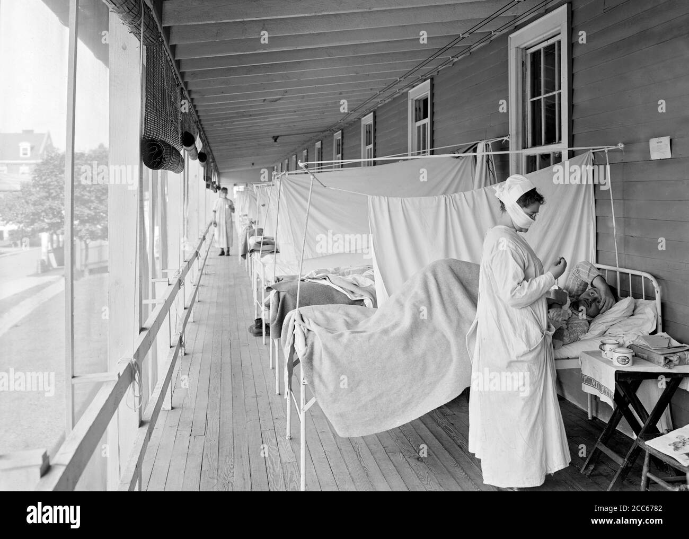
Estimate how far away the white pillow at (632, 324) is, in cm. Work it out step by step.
Edge pixels: (604, 336), (655, 302)
Real span ≈ 38.2 cm
Span in pixels = √((655 − 604)² + (336 − 302)²) = 61 px
Focal length ≈ 570 px
Depth = focal length × real span ÷ span in pixels = 570 × 38.2 ÷ 61 = 357.0 cm
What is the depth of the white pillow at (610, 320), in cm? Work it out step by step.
Edge pixels: (580, 339), (634, 301)
Real span ≈ 42.1 cm
Span in pixels = √((634 − 580)² + (339 − 301)²) = 66 px
Depth = focal length × real span ÷ span in pixels = 570 × 42.1 ÷ 66 = 363.6 cm
